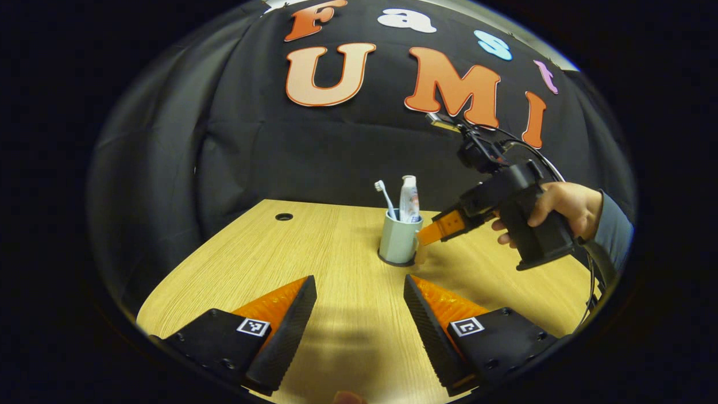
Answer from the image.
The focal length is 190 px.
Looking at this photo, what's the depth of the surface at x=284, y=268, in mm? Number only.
349

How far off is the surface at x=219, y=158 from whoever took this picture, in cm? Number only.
57.3

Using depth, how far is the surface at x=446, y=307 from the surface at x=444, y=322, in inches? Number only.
0.6

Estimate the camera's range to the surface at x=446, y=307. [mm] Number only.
85

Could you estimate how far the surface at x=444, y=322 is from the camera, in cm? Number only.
7.1

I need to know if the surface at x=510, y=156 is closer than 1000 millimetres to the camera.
Yes

